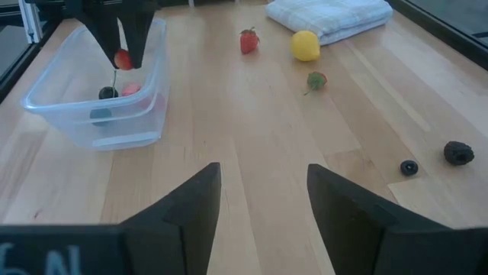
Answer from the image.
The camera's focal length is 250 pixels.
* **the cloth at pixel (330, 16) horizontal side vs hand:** Right
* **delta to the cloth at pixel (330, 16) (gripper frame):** Right: 129 millimeters / up: 99 millimeters / forward: 346 millimeters
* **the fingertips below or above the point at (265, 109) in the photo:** Below
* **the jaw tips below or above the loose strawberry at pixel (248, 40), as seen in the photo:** Below
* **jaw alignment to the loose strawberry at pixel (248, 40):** Left: 4 millimeters / up: 61 millimeters
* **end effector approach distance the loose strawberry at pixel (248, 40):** 328 millimeters
